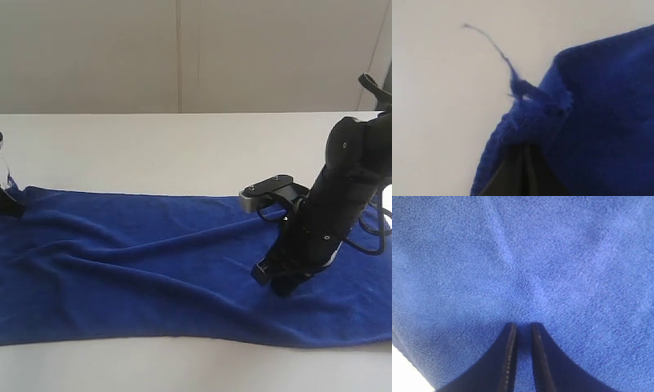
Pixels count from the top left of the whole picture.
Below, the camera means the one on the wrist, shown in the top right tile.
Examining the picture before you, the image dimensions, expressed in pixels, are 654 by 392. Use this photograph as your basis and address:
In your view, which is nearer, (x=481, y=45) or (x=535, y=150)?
(x=535, y=150)

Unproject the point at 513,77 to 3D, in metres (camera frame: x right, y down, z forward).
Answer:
(-0.005, -0.012, 0.158)

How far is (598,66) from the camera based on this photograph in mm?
149

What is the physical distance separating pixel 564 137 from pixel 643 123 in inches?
1.57

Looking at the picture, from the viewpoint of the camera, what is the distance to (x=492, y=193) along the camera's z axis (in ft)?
0.259

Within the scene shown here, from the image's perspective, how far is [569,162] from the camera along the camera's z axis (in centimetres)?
13.8

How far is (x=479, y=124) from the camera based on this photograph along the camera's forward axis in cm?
15.4

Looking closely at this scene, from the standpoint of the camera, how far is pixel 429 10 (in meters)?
0.184

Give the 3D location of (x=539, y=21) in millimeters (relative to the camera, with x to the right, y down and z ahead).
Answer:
(10, -48, 169)

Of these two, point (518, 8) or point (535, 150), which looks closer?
point (535, 150)

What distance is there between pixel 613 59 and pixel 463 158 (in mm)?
98

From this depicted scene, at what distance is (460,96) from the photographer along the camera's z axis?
16.1 centimetres

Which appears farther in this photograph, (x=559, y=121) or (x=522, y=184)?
(x=559, y=121)

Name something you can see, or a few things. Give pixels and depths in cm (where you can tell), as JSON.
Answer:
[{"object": "loose thread", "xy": [502, 55]}, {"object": "towel", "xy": [619, 112], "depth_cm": 14.0}]

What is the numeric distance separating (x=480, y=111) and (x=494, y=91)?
0.014 m

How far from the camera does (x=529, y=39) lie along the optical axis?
0.544 feet

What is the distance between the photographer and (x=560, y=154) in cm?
13.9

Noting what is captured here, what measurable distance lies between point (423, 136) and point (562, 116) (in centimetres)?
8.0
